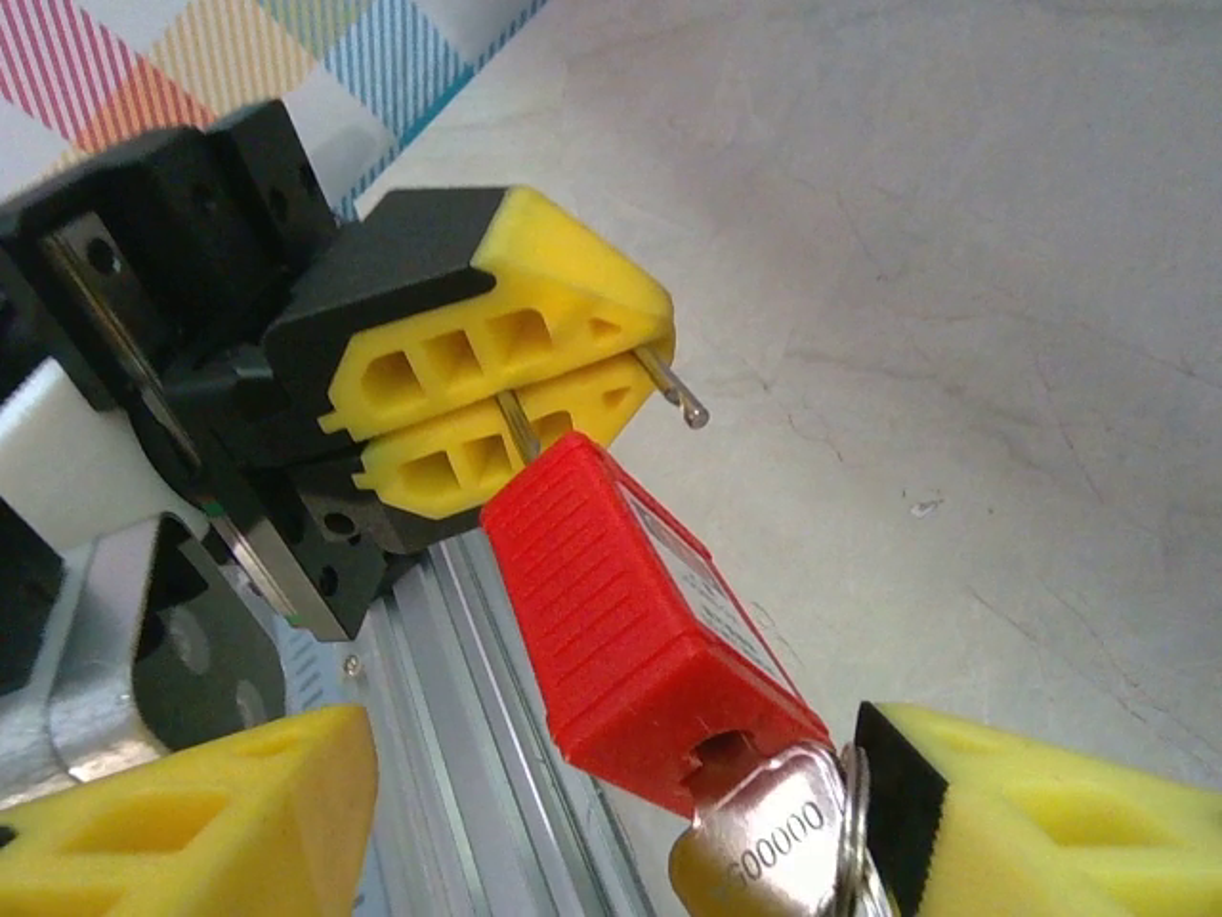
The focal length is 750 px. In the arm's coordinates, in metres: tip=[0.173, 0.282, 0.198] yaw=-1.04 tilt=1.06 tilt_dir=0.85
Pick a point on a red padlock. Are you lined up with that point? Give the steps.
Red padlock: at (652, 660)
Going straight down, the gripper lands at: (614, 744)
Gap right in the image ≈ 0.012 m
Gap up in the image ≈ 0.006 m
Image right, in the arm's axes = (cos(yaw), sin(yaw)) = (cos(-1.04), sin(-1.04)) = (0.506, -0.862)
Image up, in the arm's axes = (-sin(yaw), cos(yaw)) = (0.862, 0.506)
Move = gap right × image right + gap up × image up = 0.012 × (0.506, -0.862) + 0.006 × (0.862, 0.506) = (0.011, -0.007) m
Target = tip + move = (0.173, 0.282) + (0.011, -0.007) = (0.184, 0.275) m
Length of the move = √(0.011² + (-0.007)²) = 0.013 m
Lined up (within 0.02 m)? 0.013 < 0.02, so yes
